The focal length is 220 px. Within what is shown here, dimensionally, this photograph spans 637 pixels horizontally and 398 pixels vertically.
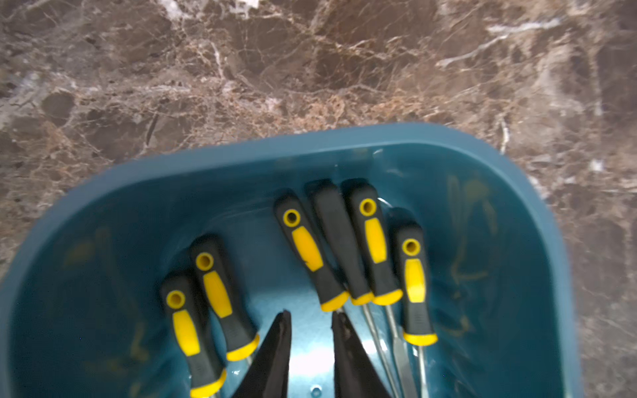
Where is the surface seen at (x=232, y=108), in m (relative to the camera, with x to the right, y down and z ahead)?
(-0.044, -0.047, 0.125)

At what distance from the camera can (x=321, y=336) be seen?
0.128 meters

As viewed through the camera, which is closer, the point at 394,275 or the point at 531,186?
the point at 531,186

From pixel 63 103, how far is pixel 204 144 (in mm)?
77

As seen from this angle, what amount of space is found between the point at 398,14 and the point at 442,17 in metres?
0.027

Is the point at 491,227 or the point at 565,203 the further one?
the point at 565,203

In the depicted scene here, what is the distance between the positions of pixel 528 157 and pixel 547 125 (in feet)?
0.072

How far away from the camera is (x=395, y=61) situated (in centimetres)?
13.1

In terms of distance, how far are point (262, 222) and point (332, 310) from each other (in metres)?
0.058

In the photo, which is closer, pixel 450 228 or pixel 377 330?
pixel 450 228

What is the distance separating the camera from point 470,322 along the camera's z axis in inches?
4.11

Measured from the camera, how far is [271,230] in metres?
0.125

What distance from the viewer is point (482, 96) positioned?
13.5 centimetres

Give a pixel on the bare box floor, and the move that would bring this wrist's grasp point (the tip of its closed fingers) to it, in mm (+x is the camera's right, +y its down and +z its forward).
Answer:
(309, 365), offset (-1, 40, 33)

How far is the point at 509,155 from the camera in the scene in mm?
136

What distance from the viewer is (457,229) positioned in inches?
4.01

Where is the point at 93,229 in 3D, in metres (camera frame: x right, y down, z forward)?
(-0.066, 0.009, 0.067)

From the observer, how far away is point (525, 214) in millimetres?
69
